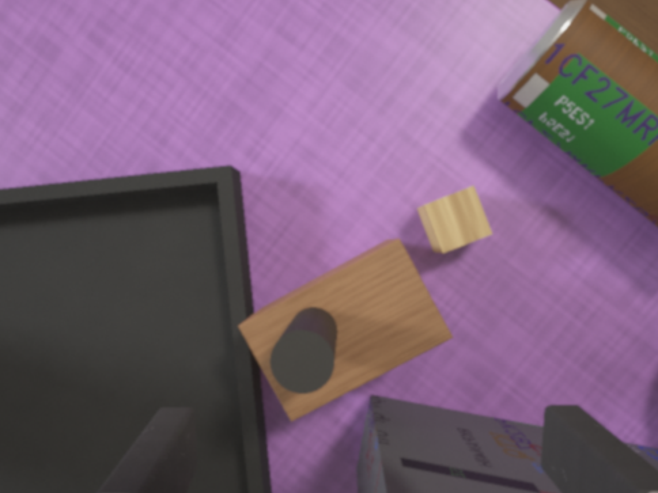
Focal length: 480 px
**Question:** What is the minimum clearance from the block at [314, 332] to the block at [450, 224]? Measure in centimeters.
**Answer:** 1.9

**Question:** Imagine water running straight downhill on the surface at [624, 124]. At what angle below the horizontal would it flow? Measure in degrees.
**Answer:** 30

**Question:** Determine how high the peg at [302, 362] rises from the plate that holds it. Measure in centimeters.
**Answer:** 5.4

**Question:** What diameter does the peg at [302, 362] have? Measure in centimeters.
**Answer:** 2.0

